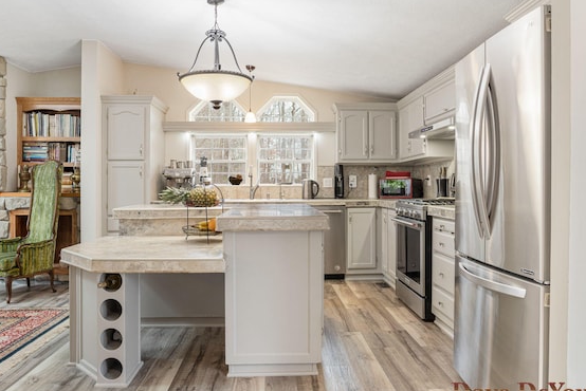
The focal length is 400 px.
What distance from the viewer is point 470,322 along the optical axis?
2.11 metres

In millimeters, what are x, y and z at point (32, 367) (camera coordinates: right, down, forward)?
(-1619, 1066, 2472)

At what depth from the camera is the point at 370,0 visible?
2.84 metres

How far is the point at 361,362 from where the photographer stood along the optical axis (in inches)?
99.4

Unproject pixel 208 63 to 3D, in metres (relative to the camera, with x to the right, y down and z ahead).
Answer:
(-1.08, -1.69, 5.03)

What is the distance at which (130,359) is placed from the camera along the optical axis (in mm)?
2280

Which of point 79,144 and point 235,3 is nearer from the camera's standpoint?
point 235,3

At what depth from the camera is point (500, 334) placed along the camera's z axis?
185 centimetres

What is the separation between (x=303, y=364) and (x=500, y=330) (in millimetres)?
1084

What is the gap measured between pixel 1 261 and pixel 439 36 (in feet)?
14.9

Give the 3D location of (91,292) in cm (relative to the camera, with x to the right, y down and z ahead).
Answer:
(-118, 57, 232)

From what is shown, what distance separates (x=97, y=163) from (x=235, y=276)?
10.2 feet

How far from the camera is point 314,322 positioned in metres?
2.28

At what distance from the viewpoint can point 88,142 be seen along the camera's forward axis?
14.8ft

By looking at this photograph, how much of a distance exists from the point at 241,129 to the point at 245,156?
437mm

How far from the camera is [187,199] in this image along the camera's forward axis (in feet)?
8.55

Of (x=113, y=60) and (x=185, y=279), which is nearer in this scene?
(x=185, y=279)

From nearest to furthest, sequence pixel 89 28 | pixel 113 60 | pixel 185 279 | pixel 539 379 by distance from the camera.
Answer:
pixel 539 379 → pixel 185 279 → pixel 89 28 → pixel 113 60

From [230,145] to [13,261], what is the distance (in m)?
2.87

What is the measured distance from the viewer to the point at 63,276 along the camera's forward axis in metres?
4.84

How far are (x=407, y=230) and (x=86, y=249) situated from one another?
2694mm

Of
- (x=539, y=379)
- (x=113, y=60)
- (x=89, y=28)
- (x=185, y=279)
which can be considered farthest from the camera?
(x=113, y=60)

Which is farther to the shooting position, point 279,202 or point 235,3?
point 279,202
